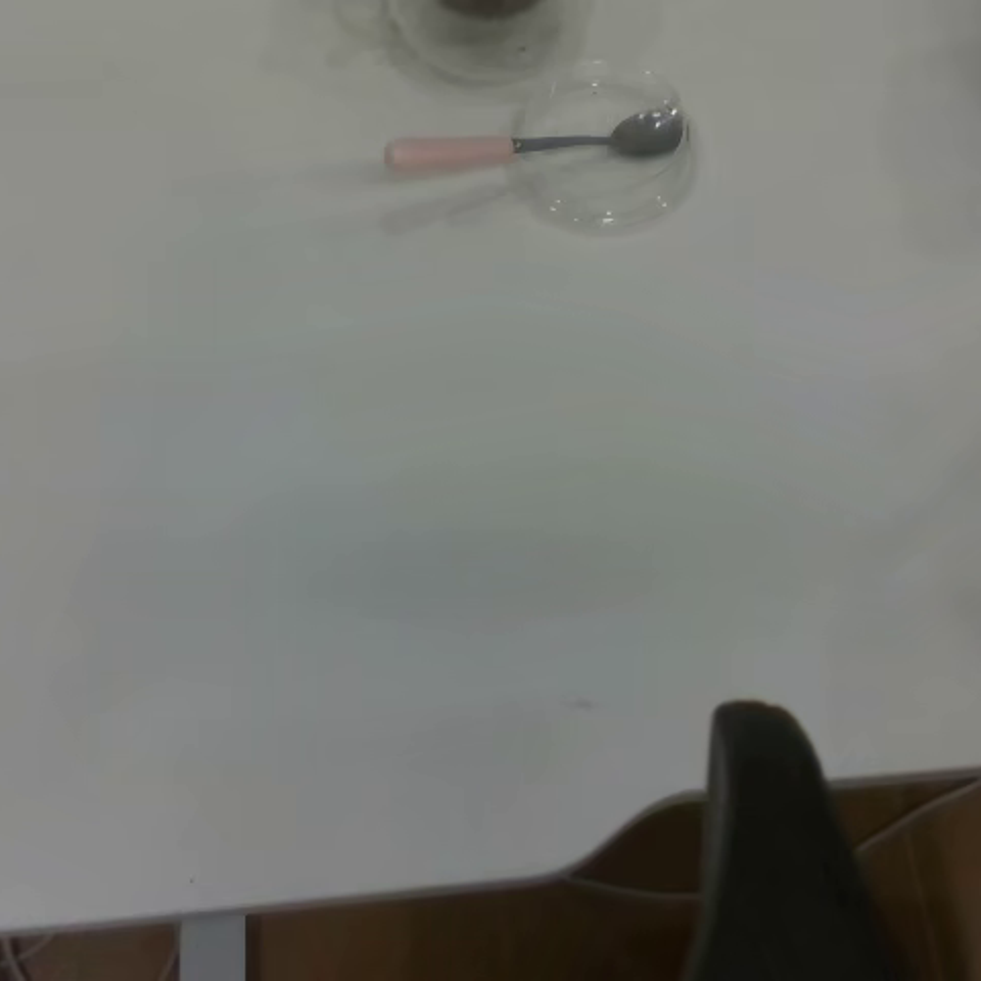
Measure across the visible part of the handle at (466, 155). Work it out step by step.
Actual size ~ 5.8 cm
Endpoints: (385, 155), (511, 155)
Size in pixels = 511 - 385 = 126 px
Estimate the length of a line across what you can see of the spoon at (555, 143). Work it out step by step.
Actual size ~ 13.8 cm
Endpoints: (387, 163), (684, 129)
Size in pixels = sqrt((684 - 387)**2 + (163 - 129)**2) = 299 px
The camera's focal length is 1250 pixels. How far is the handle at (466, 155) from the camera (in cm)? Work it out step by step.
Depth = focal length * actual size / size in pixels = 1250 * 5.8 / 126 = 57.5 cm
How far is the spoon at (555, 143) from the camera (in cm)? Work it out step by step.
Depth = focal length * actual size / size in pixels = 1250 * 13.8 / 299 = 57.7 cm
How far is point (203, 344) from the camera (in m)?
0.54
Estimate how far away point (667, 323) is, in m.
0.55
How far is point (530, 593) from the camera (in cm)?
49.5
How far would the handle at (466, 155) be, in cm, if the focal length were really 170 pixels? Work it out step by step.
Depth = focal length * actual size / size in pixels = 170 * 5.8 / 126 = 7.8 cm
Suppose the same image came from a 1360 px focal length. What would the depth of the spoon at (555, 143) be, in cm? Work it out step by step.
Depth = focal length * actual size / size in pixels = 1360 * 13.8 / 299 = 62.8 cm
